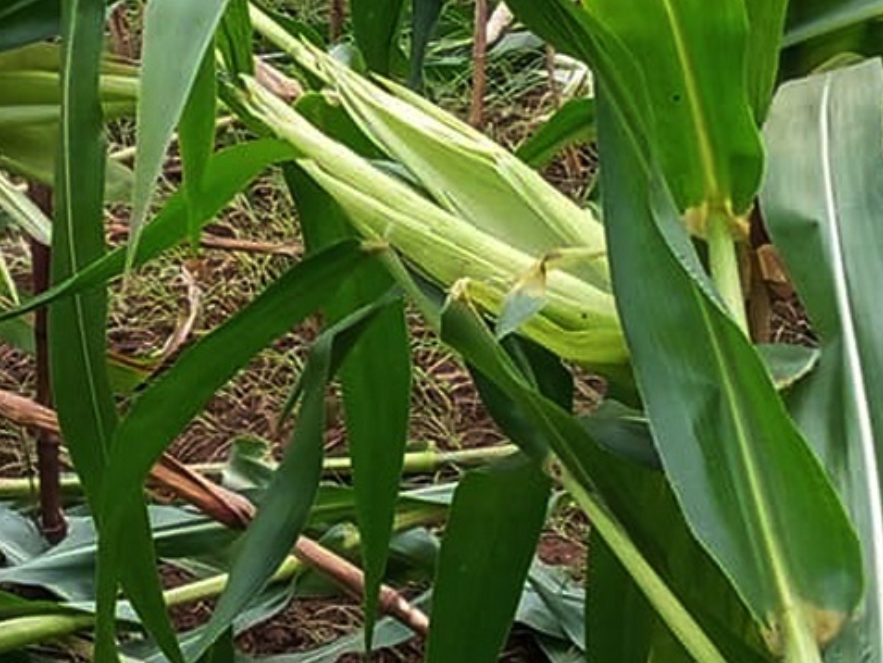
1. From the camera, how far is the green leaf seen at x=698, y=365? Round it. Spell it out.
one hundred seventeen centimetres
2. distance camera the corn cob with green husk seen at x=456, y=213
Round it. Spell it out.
one hundred forty centimetres
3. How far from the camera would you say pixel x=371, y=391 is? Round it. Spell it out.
one hundred sixty-seven centimetres
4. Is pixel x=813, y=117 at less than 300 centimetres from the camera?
yes
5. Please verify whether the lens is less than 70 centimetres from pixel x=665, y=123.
no
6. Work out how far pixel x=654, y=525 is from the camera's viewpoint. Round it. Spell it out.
one hundred thirty-seven centimetres
